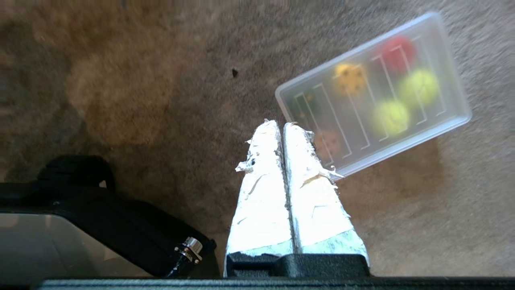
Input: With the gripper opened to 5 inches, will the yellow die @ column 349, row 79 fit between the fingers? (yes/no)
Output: Yes.
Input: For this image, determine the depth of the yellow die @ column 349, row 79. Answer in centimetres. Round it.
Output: 42
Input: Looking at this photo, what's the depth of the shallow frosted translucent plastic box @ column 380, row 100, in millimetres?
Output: 429
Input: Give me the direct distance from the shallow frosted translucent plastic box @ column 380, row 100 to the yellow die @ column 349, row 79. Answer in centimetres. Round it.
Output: 6
